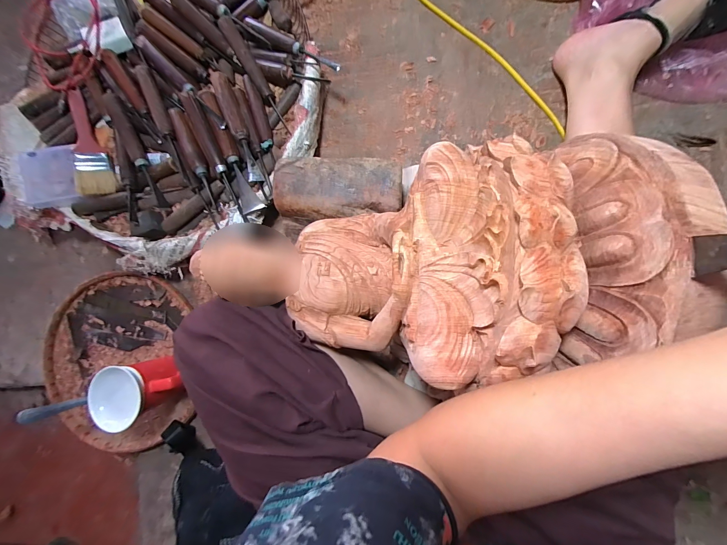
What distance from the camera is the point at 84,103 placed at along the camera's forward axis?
1.674ft

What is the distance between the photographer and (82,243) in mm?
609

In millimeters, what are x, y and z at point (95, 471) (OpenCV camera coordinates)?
(-543, 404, 622)

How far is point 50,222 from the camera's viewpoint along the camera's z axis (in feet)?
1.81

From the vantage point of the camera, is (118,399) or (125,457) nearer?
(118,399)

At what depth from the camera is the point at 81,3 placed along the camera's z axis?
49.2cm

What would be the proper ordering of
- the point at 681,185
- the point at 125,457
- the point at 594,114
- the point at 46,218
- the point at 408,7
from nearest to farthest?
the point at 681,185, the point at 594,114, the point at 408,7, the point at 46,218, the point at 125,457

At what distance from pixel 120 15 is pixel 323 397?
659mm

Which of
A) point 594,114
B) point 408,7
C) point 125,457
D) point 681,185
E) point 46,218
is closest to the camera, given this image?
point 681,185

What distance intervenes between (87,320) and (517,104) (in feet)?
2.76

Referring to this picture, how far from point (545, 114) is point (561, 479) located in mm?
470

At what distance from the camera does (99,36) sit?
48.2 centimetres

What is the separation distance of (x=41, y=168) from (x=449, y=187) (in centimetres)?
67.0

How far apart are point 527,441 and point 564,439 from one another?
19mm

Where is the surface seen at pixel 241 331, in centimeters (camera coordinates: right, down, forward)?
(-12.9, 6.2, 32.5)

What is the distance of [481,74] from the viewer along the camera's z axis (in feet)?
1.52

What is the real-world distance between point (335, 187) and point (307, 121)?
122 mm

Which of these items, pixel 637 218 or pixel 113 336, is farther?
pixel 113 336

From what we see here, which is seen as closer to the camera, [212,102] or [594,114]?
[594,114]

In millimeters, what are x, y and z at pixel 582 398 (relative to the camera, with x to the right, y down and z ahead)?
(113, 65, 159)

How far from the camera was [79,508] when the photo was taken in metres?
0.64

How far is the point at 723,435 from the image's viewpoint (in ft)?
0.39

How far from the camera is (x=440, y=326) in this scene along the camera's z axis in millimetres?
236
